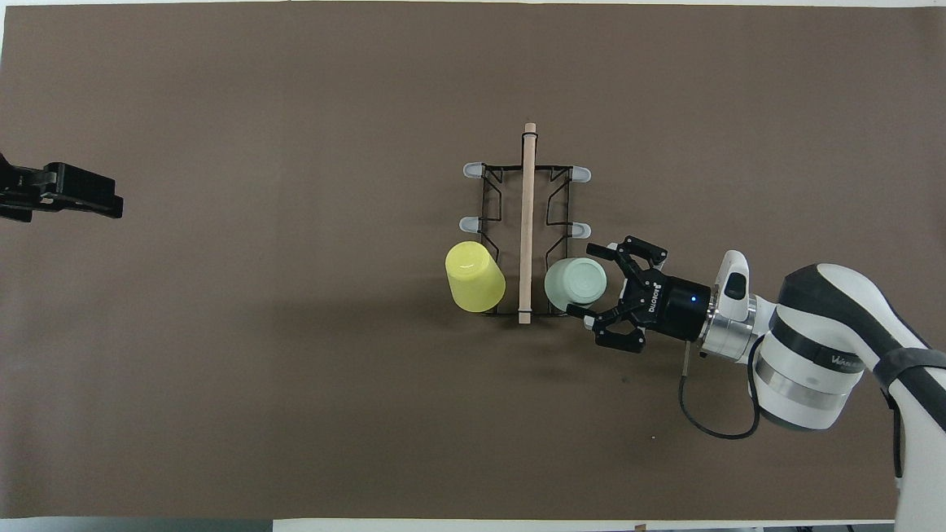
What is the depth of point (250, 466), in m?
0.811
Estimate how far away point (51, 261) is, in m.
0.852
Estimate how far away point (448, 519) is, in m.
0.812
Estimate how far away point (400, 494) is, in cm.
81.4
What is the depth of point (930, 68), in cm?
88.9
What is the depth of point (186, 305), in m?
0.843
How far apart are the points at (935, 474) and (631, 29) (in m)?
0.713
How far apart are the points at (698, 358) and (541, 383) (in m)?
0.238
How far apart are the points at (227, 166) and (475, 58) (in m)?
0.424
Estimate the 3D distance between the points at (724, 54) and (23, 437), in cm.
120.8
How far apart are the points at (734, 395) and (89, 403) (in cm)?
95.8
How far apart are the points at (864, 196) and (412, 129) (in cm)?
71.4
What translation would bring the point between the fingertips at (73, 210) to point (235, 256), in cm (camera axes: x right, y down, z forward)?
1.0, 5.4, 29.4
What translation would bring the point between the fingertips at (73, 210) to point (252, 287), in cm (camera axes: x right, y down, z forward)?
3.8, 10.2, 29.0
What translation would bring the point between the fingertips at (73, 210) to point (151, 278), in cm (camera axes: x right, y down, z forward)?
-11.8, 8.8, 29.4
